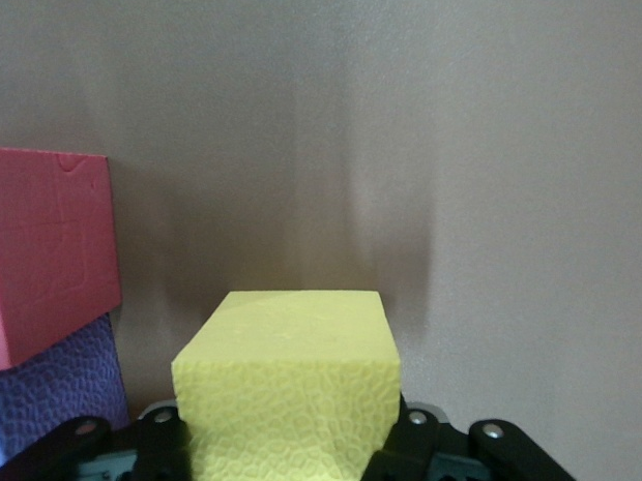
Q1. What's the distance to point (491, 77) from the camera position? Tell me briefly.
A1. About 0.147 metres from the camera.

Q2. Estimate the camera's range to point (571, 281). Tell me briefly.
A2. 0.159 metres from the camera.

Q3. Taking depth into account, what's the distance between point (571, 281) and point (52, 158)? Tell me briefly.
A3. Roughly 0.193 metres in a straight line.

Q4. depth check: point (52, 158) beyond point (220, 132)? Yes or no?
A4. No

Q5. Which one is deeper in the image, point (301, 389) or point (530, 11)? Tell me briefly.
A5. Looks like point (530, 11).

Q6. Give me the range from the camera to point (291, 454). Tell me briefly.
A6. Close to 0.108 metres.

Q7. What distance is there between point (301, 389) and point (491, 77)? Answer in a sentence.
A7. It comes to 0.128 metres.

